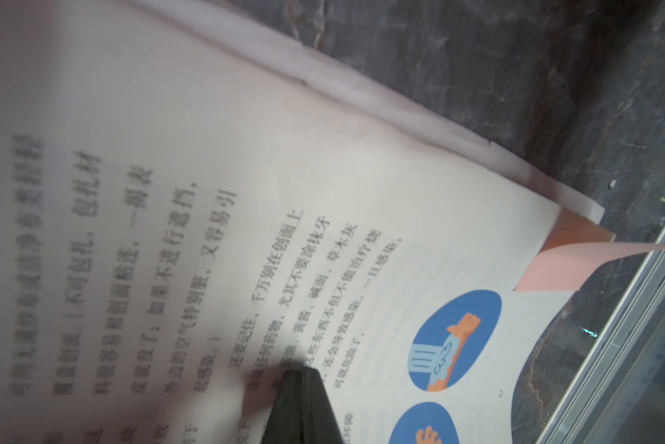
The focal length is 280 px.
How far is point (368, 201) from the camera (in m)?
0.080
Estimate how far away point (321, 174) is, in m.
0.073
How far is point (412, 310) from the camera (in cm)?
10.2
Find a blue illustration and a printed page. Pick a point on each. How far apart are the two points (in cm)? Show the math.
Blue illustration: pixel (452, 337), depth ≈ 11.6 cm
Printed page: pixel (175, 231), depth ≈ 6.4 cm
Gap in the image plane ≈ 10.1 cm
Depth gap = 11.6 - 6.4 = 5.2 cm
Straight-line distance = √(gap in the image plane² + depth gap²) = √(10.1² + 5.2²) = 11.4 cm
